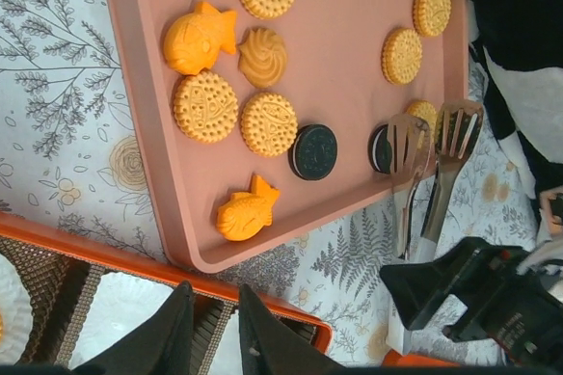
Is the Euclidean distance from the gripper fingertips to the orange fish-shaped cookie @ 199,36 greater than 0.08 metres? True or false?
True.

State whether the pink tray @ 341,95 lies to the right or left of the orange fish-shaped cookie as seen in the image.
Right.

